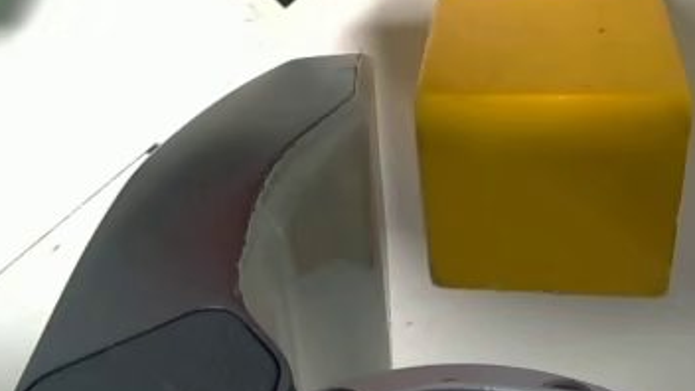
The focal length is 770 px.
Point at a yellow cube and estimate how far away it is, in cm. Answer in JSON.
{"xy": [555, 87], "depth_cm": 11.3}
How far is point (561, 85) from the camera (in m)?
0.113
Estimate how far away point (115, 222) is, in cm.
8.8
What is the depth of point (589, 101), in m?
0.110
